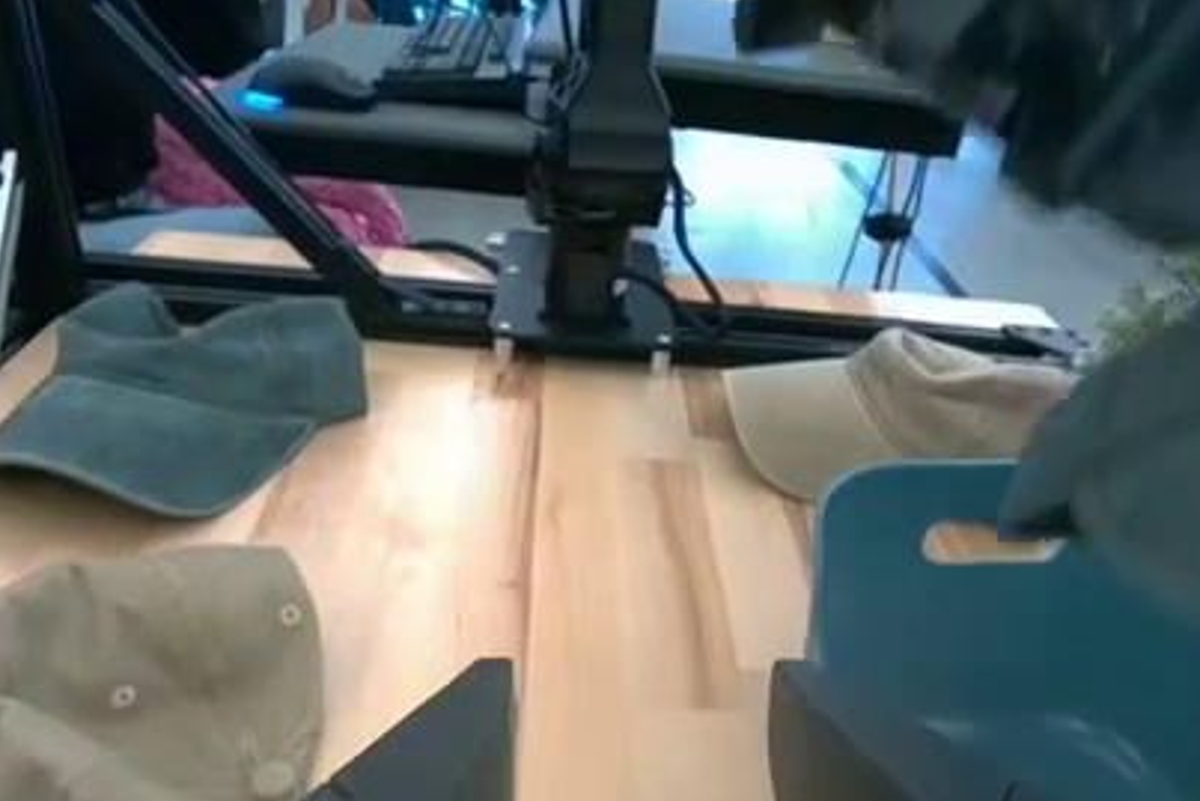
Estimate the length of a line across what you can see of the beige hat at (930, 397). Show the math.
Physical size ≈ 17.8 cm
Edges: (741, 437), (1064, 369)
Size in pixels = sqrt((1064 - 741)^2 + (437 - 369)^2) = 330 px
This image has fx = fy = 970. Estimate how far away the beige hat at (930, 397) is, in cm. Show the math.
Distance = focal length * physical size / size in pixels = 970 * 17.8 / 330 = 52.3 cm
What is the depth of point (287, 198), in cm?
62.6
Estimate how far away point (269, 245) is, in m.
0.782
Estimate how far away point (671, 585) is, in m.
0.464
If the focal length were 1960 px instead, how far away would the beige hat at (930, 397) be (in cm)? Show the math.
Distance = focal length * physical size / size in pixels = 1960 * 17.8 / 330 = 105.7 cm
